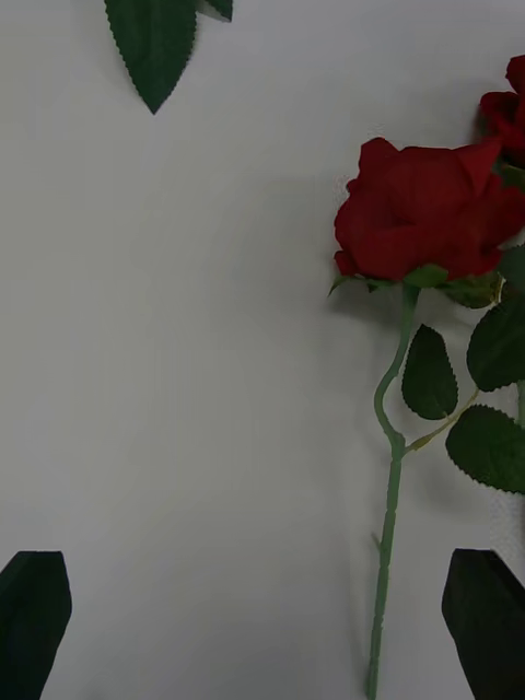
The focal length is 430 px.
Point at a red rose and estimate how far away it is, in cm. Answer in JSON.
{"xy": [394, 214], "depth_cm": 18.1}
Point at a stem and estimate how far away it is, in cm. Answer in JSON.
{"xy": [396, 441], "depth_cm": 23.9}
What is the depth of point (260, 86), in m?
0.226
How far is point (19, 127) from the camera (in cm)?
21.1
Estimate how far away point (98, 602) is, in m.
0.230
